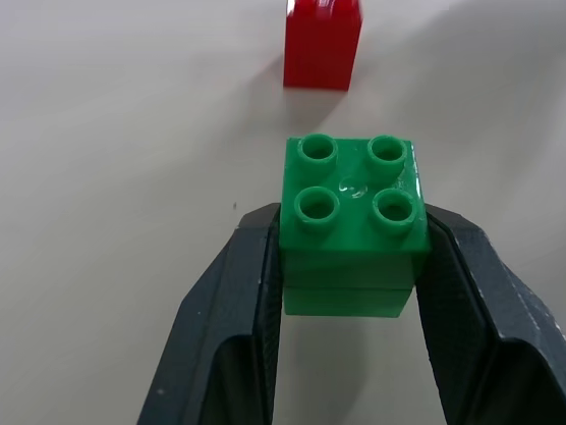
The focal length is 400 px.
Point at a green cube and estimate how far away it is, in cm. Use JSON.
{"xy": [353, 220], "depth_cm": 8.1}
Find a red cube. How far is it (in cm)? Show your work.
Position in the image: (324, 13)
Edge pixels: (286, 28), (358, 32)
Size in pixels = sqrt((358 - 286)**2 + (32 - 28)**2) = 72 px
True size ~ 3.1 cm
Depth = focal length * true size / size in pixels = 400 * 3.1 / 72 = 17.2 cm
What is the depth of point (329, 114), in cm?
17.9
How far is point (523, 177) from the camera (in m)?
0.158
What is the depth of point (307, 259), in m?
0.080
